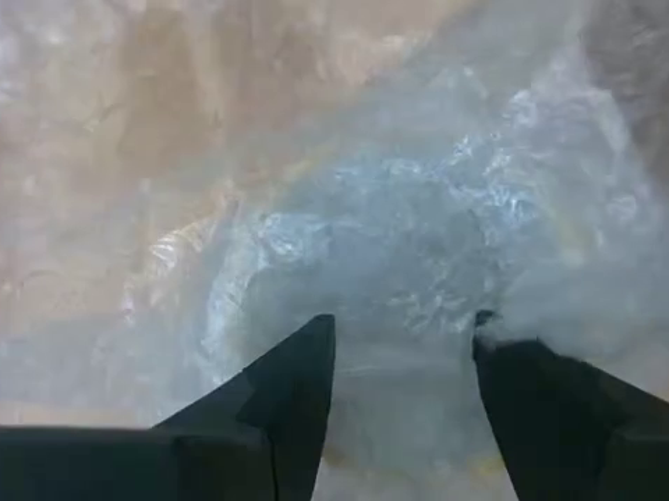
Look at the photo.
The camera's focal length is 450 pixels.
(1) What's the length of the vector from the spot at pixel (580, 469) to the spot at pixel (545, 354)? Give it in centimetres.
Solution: 2.1 centimetres
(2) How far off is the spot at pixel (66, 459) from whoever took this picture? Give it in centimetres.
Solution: 3.6 centimetres
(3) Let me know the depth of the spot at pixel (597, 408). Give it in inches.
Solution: 2.4 inches
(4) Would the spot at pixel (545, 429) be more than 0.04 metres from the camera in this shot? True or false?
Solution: true
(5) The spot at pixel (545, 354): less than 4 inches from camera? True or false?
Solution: true
